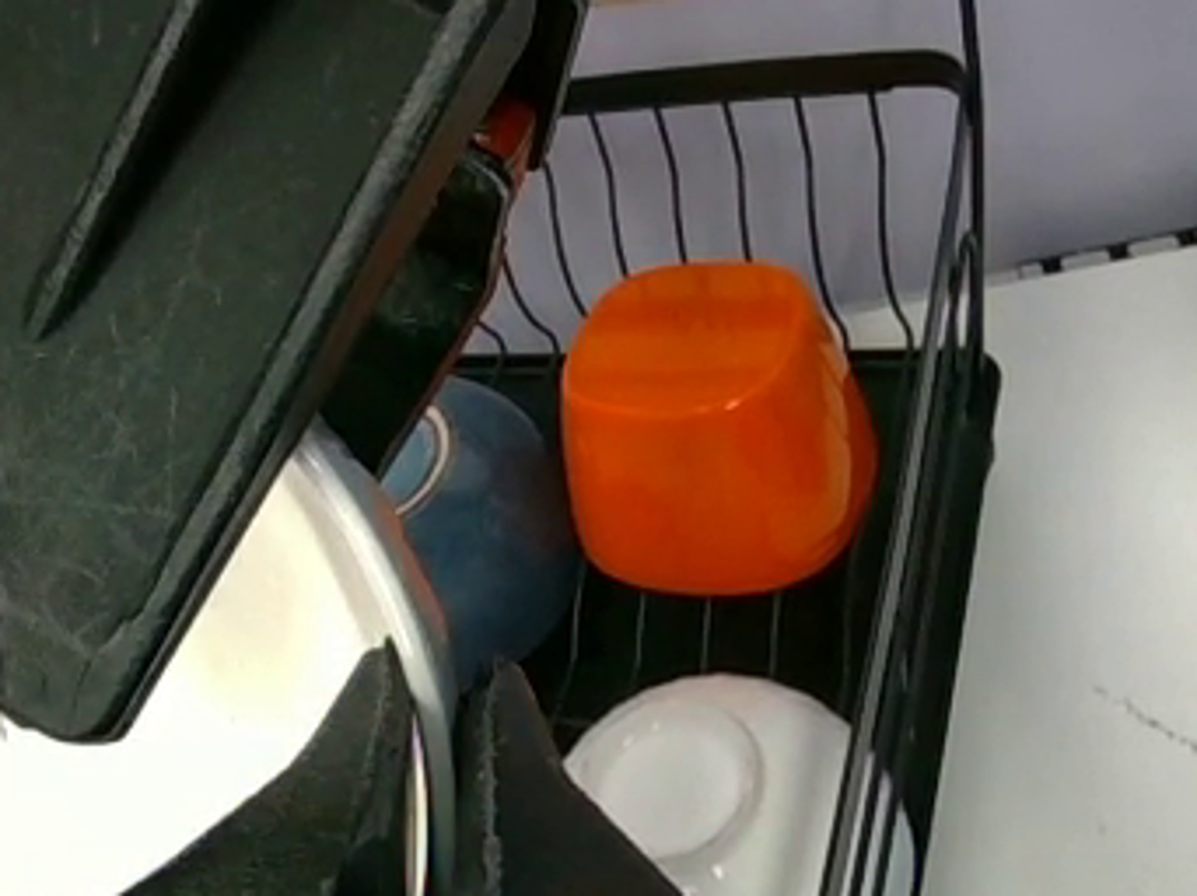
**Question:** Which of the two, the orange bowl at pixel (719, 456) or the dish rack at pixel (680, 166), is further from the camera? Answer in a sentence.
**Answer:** From the camera's viewpoint, the farther of the orange bowl at pixel (719, 456) and the dish rack at pixel (680, 166) is the dish rack.

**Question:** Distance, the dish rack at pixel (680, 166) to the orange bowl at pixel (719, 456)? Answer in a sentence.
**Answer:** The 3D distance between the dish rack at pixel (680, 166) and the orange bowl at pixel (719, 456) comes to 6.9 in.

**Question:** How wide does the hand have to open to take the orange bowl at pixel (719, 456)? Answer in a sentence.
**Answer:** For the orange bowl at pixel (719, 456), the width is 4.5 in.

